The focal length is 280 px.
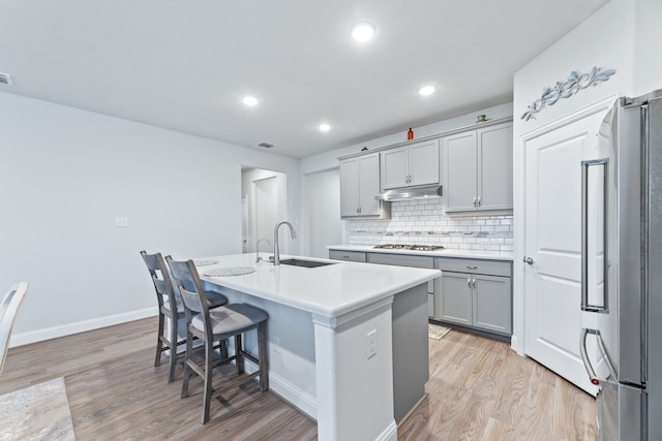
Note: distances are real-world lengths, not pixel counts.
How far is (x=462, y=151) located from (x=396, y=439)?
287 centimetres

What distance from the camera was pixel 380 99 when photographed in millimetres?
3057

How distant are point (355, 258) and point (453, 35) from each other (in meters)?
2.82

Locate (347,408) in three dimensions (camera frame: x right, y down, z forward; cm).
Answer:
(7, 85, 126)

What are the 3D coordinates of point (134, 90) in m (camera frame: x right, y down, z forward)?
(-1.93, -1.28, 2.74)

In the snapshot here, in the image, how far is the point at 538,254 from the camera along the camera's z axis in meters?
2.31

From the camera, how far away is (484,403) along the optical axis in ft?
6.10

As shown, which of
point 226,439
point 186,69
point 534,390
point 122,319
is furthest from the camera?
point 122,319

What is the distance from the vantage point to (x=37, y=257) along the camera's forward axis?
296 cm

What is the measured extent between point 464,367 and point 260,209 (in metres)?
5.01

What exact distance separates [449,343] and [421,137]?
8.07 ft

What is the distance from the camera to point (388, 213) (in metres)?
4.26

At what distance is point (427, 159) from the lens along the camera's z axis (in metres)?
3.54

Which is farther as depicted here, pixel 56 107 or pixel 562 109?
pixel 56 107

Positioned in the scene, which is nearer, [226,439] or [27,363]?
[226,439]

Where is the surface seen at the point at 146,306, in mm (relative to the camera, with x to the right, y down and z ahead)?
(-2445, 1137, 3691)

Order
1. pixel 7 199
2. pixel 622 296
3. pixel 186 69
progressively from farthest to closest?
pixel 7 199 → pixel 186 69 → pixel 622 296

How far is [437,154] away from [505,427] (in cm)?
274

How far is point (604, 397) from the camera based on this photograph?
3.63 ft

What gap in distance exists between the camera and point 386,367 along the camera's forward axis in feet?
4.83

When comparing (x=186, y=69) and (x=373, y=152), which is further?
(x=373, y=152)

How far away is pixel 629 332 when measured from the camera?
0.92 meters

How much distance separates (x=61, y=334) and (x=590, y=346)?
16.1 ft
